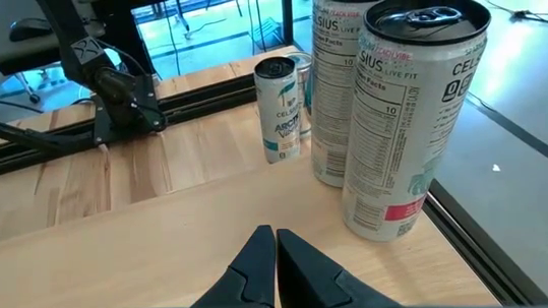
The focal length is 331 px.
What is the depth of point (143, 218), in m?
0.30
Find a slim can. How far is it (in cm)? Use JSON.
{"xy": [280, 106], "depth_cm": 44.1}
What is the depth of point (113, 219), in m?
0.30
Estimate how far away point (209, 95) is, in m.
0.68
